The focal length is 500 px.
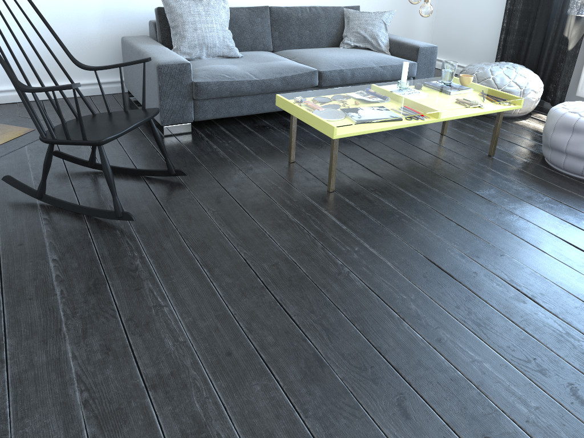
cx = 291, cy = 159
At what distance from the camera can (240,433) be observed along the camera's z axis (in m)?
1.32

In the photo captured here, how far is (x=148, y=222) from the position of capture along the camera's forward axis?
2.29 metres

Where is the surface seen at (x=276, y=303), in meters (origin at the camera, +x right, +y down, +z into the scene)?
(-0.05, 0.52, 1.82)

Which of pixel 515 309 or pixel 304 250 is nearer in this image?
pixel 515 309

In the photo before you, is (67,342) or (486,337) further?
(486,337)

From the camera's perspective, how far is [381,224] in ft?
7.77

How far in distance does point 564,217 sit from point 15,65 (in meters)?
3.76

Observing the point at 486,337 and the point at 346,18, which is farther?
the point at 346,18

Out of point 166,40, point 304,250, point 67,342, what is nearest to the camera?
point 67,342

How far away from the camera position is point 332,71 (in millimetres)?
3725

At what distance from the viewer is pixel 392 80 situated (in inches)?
160

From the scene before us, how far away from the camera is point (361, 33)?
4.37 m

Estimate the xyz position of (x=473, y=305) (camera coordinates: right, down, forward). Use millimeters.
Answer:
(670, 540, 1853)

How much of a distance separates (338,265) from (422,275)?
34 cm

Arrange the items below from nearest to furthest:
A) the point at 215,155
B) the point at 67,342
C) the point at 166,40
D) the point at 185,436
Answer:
the point at 185,436
the point at 67,342
the point at 215,155
the point at 166,40

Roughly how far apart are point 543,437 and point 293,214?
135cm

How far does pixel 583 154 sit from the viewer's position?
290cm

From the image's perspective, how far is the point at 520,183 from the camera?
287 cm

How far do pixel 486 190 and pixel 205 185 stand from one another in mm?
1542

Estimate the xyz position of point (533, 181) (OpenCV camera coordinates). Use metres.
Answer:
(1.40, 0.13, 2.92)

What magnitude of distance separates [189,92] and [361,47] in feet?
5.98

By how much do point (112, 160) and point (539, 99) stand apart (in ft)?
10.7

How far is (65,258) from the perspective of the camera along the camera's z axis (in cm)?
200
